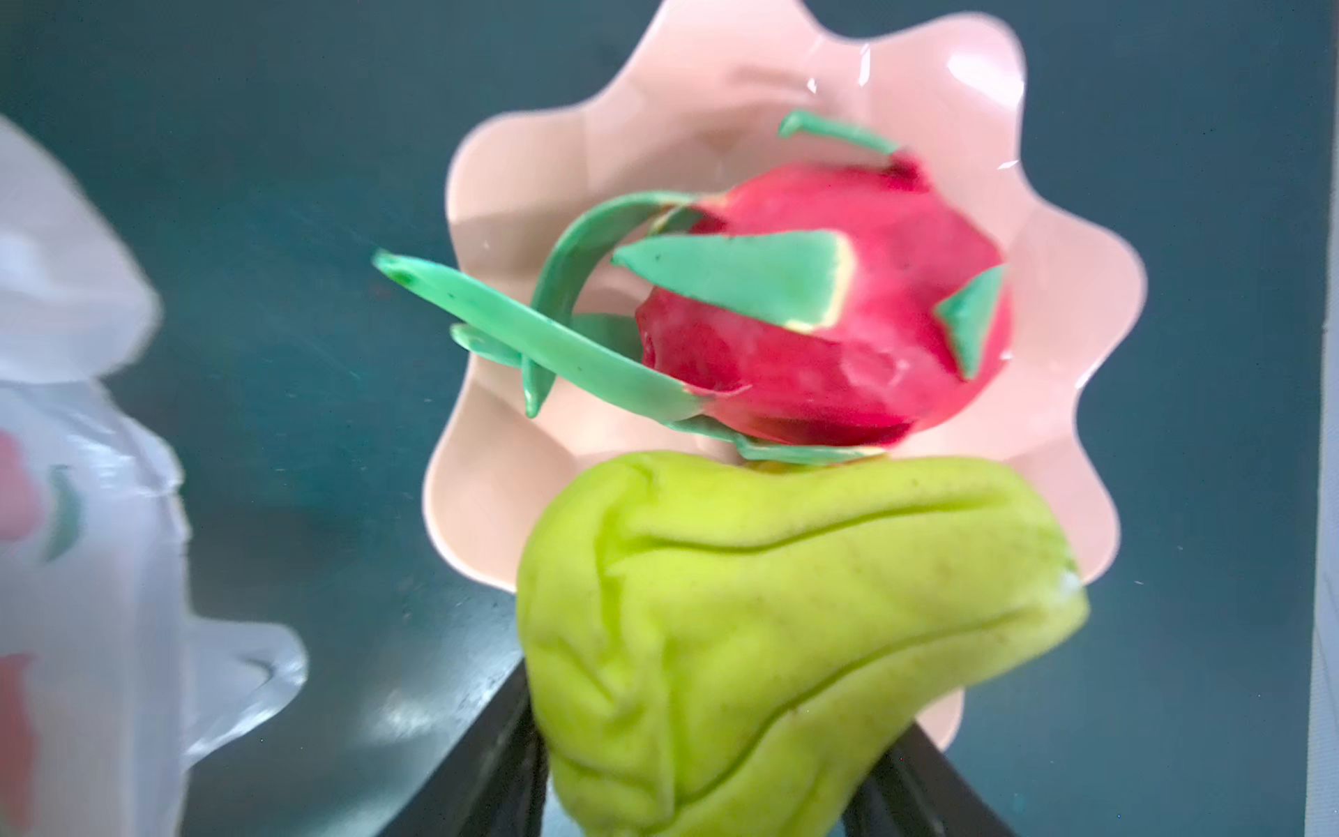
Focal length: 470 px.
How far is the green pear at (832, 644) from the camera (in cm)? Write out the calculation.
Real size ≈ 8.5 cm
Endpoints: (522, 644), (1056, 644)
Size in pixels = 1056 - 522 = 534 px
Distance from the camera = focal length × real size / size in pixels = 470 × 8.5 / 534 = 7.5 cm
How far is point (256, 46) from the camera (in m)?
0.183
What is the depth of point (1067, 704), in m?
0.261
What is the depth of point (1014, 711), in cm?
25.5
